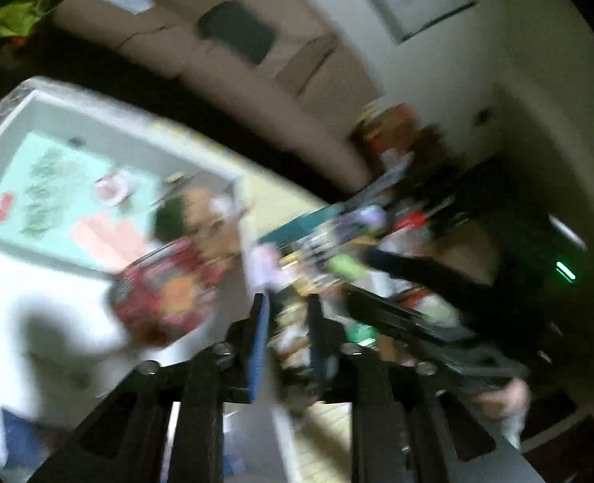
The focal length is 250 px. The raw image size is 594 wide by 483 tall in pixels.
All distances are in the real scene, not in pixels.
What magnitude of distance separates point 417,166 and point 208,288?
259.1 centimetres

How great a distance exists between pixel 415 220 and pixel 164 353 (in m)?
0.84

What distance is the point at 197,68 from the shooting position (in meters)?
0.65

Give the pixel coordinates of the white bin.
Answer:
(88,113)

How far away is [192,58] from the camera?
0.62m

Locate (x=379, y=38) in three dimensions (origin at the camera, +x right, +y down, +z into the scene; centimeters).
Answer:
(63.5, -149.8, 128.9)

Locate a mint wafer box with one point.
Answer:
[56, 198]

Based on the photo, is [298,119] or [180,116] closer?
[180,116]

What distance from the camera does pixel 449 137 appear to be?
2.42 metres

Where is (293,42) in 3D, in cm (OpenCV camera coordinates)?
(-0.3, -107.6, 101.4)

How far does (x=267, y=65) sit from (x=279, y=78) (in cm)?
15.6

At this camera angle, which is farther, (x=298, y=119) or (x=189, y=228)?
(x=298, y=119)

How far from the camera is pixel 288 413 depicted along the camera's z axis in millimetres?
323

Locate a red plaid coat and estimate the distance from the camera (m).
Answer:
(168, 286), 0.232 m

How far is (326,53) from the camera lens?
1.17 m

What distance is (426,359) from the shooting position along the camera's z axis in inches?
3.75

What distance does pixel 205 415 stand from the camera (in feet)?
0.17

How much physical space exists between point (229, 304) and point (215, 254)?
0.215ft

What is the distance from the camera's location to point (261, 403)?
0.21m

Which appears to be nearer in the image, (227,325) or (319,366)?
(319,366)
